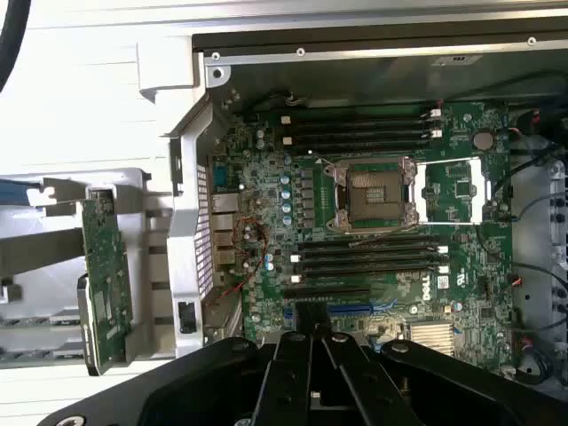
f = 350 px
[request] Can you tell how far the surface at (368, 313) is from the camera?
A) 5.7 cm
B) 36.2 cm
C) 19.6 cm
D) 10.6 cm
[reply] B
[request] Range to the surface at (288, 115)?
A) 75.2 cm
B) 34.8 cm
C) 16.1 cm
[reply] B
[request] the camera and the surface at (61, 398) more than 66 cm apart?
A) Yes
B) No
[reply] B
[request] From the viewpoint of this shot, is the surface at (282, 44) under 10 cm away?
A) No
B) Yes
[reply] A
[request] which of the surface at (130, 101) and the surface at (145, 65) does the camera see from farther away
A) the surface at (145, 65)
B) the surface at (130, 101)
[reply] B
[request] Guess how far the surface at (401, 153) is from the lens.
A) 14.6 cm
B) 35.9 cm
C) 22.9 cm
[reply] B
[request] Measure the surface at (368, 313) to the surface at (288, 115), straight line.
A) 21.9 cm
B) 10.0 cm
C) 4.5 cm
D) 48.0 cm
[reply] A
